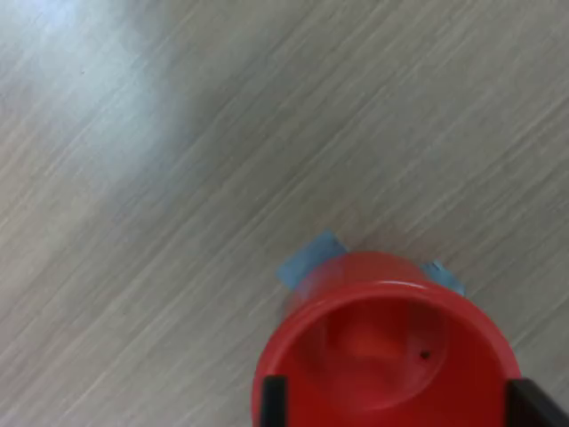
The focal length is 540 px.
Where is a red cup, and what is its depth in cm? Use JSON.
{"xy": [376, 346], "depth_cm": 26.5}
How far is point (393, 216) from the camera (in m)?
0.26
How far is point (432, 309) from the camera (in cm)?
25.4
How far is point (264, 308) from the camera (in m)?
0.27
